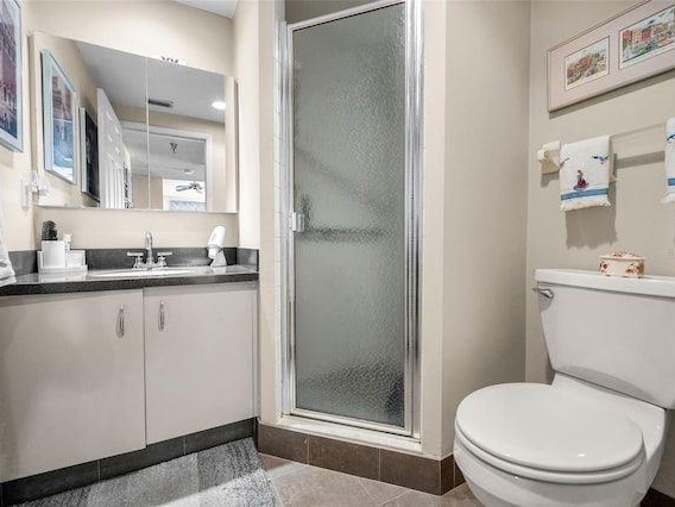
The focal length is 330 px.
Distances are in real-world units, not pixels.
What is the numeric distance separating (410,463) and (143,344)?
120cm

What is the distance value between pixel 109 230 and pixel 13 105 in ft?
2.24

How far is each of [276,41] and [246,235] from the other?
0.97m

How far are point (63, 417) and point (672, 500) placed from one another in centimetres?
222

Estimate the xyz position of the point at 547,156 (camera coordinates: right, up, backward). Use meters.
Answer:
(0.89, 0.41, -1.44)

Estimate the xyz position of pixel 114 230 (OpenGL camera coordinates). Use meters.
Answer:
(-1.24, 0.13, -1.83)

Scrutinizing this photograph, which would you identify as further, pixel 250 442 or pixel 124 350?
pixel 250 442

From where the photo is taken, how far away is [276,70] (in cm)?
153

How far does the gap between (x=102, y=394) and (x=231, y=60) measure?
1.98 meters

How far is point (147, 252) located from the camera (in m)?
1.86

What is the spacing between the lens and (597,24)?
136 cm

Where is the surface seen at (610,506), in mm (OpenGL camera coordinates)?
(639, -592, -800)

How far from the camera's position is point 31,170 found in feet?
4.91

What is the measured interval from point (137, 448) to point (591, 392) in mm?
1776

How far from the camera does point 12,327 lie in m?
1.16

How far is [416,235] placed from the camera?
4.53 feet

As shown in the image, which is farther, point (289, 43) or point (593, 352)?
point (289, 43)

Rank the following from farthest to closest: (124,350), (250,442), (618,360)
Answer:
(250,442) → (124,350) → (618,360)

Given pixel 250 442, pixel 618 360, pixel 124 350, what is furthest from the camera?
pixel 250 442

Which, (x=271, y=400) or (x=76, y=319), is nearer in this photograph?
(x=76, y=319)

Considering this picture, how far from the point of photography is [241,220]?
6.62ft

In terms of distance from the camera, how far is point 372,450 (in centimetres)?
139

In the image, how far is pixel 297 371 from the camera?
1.63 metres
